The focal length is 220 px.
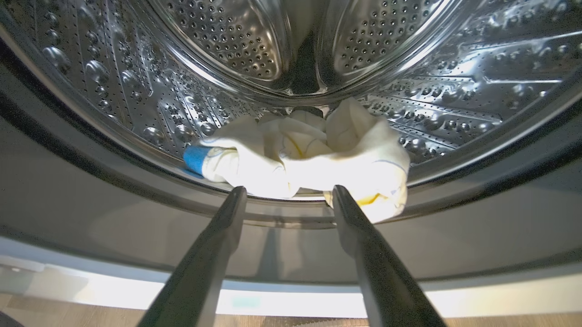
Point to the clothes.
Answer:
(309,155)

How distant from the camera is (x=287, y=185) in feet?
0.659

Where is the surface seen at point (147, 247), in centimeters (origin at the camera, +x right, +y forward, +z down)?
(-10.2, 15.9, 6.4)

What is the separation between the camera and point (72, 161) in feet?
0.431

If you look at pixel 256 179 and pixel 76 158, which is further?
pixel 256 179

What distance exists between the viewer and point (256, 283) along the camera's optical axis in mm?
191

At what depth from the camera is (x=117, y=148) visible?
165 mm

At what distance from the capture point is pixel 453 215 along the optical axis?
157 mm

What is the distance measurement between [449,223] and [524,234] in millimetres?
44

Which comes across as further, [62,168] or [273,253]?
[273,253]

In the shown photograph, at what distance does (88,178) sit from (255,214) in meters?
0.136

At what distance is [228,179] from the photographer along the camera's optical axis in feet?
0.690

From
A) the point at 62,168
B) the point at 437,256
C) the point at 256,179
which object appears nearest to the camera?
the point at 62,168

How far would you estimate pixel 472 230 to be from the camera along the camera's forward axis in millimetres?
144

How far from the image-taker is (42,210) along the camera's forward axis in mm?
111

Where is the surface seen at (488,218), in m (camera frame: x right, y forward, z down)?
(0.127, 0.137, 0.037)

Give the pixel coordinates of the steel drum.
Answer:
(218, 49)

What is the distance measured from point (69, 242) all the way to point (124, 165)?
0.203ft

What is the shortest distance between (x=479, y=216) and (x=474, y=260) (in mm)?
28
